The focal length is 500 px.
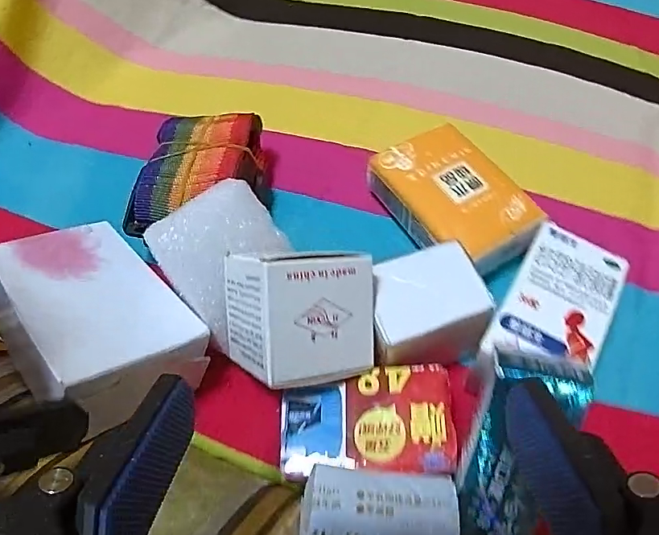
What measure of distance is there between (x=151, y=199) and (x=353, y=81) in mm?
162

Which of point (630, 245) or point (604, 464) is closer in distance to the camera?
point (604, 464)

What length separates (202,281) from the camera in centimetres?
18.2

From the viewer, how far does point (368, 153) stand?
271 mm

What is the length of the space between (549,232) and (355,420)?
0.106 metres

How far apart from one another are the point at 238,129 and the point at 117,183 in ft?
0.296

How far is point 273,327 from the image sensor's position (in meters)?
0.149

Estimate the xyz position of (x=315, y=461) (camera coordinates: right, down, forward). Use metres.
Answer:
(-0.005, 0.063, 0.153)

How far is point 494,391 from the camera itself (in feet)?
0.430

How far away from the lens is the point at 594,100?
288 millimetres

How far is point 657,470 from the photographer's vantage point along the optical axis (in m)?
0.161

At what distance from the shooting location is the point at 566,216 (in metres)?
0.237

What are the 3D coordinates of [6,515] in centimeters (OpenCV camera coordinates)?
(-6.0, 4.6, 6.9)

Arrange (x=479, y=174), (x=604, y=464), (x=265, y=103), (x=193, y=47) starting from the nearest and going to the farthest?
(x=604, y=464)
(x=479, y=174)
(x=265, y=103)
(x=193, y=47)

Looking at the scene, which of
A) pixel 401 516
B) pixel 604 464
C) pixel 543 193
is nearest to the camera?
pixel 604 464

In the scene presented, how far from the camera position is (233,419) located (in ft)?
0.633

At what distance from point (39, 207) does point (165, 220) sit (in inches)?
5.74

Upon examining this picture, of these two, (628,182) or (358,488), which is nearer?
(358,488)

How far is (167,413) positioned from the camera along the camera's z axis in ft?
0.327

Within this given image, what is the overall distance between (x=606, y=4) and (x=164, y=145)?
40.9 cm

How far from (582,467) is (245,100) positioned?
0.291 meters

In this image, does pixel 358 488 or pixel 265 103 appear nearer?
pixel 358 488

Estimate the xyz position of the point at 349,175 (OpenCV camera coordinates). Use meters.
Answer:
(0.011, -0.049, 0.262)
